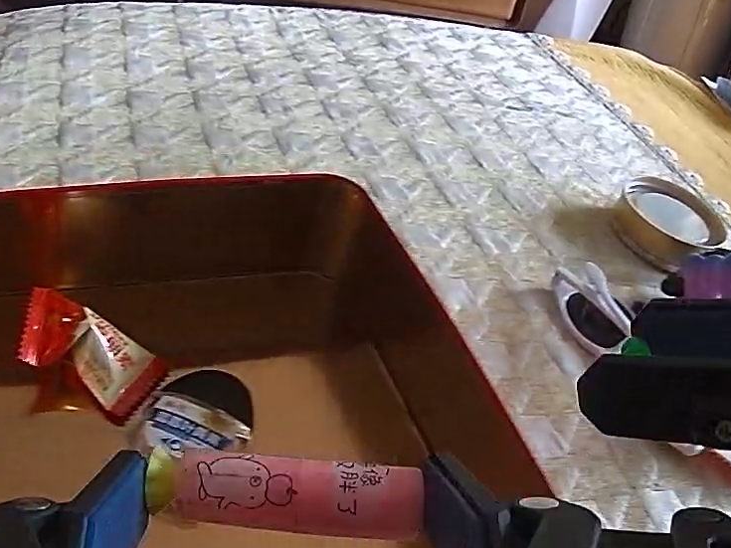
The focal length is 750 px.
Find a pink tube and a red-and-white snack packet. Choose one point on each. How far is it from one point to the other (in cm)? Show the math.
Pink tube: at (333, 498), depth ~ 14.5 cm
Red-and-white snack packet: at (112, 364), depth ~ 26.4 cm
Difference in the image plane ~ 7.3 cm
Depth difference = 26.4 - 14.5 = 11.9 cm
Straight-line distance = sqrt(difference in the image plane**2 + depth difference**2) = sqrt(7.3**2 + 11.9**2) = 14.0 cm
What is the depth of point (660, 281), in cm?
39.8
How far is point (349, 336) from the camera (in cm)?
31.7
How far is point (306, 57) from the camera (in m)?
0.547
